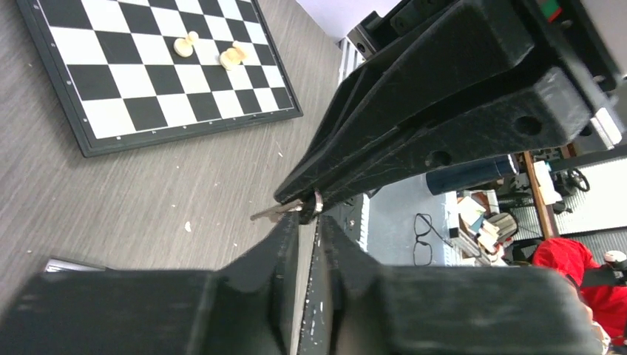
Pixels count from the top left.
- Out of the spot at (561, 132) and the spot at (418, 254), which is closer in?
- It's the spot at (561, 132).
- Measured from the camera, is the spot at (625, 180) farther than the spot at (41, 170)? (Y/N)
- Y
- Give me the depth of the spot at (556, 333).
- Around 1.2 inches.
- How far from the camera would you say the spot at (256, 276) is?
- The camera is 2.9 inches from the spot at (256, 276).
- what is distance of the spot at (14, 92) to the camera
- I'd estimate 10.6 inches.
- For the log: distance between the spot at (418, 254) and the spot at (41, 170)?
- They're about 26.3 inches apart.
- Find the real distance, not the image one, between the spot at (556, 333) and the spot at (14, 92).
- approx 14.8 inches
